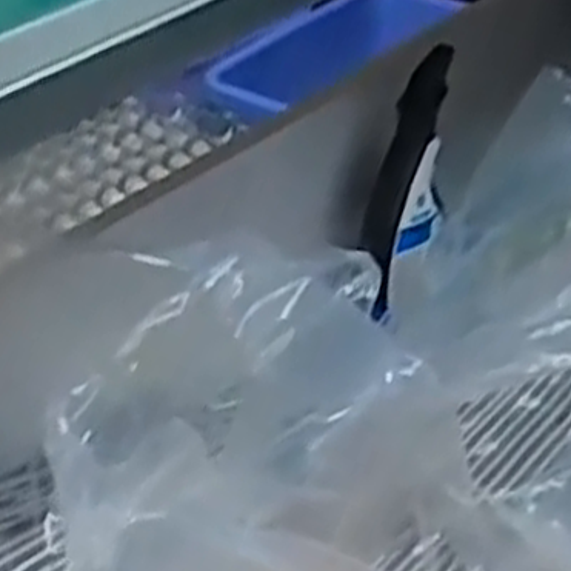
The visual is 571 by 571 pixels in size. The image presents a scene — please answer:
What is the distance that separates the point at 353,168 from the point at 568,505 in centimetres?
35.1

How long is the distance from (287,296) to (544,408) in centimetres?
29.9

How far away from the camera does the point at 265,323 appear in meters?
0.64

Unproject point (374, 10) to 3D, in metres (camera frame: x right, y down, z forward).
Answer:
(0.107, -0.335, 1.549)

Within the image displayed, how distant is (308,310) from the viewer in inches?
25.82

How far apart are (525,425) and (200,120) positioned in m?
0.49

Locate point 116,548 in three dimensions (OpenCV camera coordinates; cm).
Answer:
(-7.9, 12.3, 55.3)

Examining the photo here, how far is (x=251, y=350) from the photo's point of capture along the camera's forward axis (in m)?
0.66

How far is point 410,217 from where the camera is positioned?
3.424 feet

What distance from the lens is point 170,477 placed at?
1.790 feet

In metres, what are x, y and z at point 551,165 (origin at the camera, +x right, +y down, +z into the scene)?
(0.217, -0.096, 1.028)

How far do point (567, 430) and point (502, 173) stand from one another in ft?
0.89

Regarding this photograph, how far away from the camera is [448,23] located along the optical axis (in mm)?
1627

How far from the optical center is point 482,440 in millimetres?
802

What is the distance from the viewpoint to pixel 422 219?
1.04 metres

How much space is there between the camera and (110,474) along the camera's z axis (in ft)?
1.74
